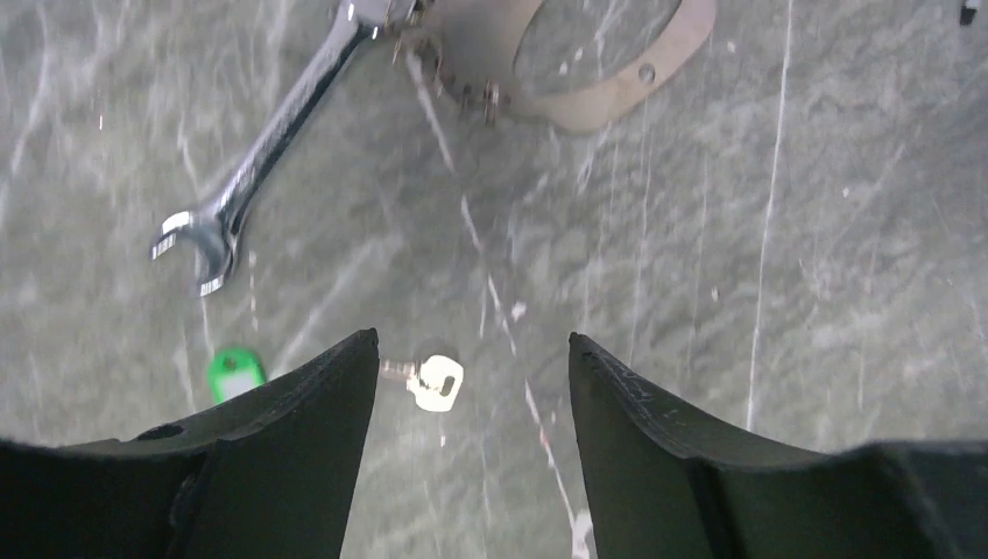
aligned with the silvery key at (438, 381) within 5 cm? no
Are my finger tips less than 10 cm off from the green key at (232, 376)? no
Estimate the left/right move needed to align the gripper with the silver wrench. 9.6 cm to the left, roughly.
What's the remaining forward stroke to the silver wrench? About 10.5 cm, forward only.
